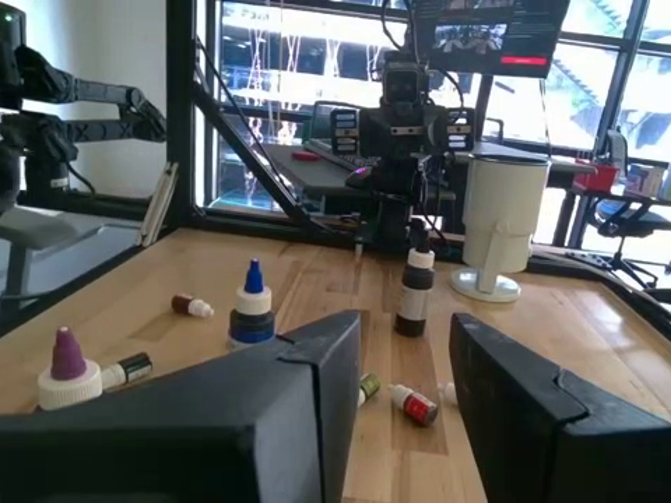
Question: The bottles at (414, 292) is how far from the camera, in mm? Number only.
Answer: 487

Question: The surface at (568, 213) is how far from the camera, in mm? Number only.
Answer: 2971

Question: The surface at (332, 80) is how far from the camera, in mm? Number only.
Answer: 3238

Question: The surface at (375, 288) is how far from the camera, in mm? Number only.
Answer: 628

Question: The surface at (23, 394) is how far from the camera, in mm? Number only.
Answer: 363

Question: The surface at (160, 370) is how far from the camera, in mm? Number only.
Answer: 406

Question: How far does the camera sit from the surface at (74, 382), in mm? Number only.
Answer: 234

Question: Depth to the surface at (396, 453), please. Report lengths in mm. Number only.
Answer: 335

